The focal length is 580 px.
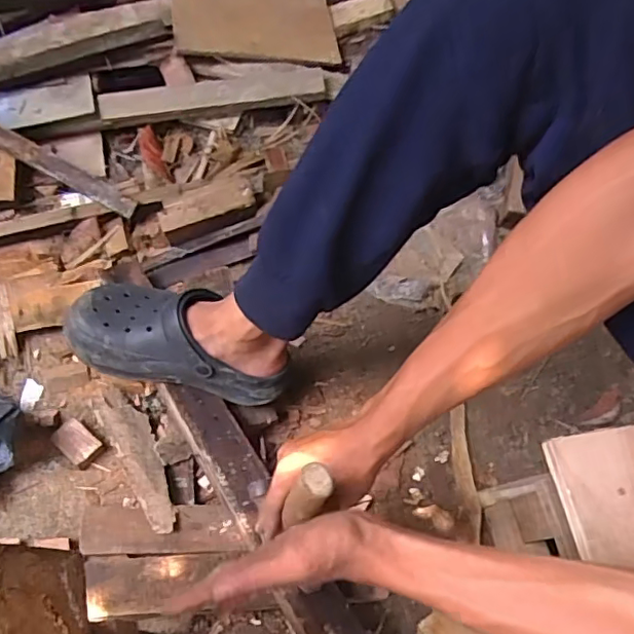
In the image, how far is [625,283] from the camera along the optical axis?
370mm

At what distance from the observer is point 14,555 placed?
0.171m

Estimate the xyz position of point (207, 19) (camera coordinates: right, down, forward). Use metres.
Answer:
(-0.184, -0.456, 1.009)

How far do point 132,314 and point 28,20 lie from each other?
58.0 cm

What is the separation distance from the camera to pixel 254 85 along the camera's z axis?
979mm

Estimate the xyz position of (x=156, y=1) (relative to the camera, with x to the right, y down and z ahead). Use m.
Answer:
(-0.265, -0.487, 1.011)

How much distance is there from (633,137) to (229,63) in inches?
30.21

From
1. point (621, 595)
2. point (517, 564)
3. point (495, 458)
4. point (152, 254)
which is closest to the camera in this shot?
point (621, 595)

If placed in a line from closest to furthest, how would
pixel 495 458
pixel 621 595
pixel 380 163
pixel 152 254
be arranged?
pixel 621 595, pixel 380 163, pixel 495 458, pixel 152 254

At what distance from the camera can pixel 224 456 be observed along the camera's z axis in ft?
2.111

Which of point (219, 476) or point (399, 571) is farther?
point (219, 476)

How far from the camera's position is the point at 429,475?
731 mm

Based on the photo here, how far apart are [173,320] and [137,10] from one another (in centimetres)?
59.7

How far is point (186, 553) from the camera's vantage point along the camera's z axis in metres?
0.617

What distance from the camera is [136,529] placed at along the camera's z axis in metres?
0.623

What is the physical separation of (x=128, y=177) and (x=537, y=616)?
83.4 centimetres

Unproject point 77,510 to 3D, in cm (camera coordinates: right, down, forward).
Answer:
(-29.7, 23.9, 65.8)

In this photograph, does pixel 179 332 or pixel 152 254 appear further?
pixel 152 254

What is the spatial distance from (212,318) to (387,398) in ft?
0.827

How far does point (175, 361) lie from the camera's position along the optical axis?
65.4 centimetres

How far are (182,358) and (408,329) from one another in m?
0.334

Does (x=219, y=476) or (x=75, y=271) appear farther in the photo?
(x=75, y=271)

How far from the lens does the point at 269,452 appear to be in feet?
2.418
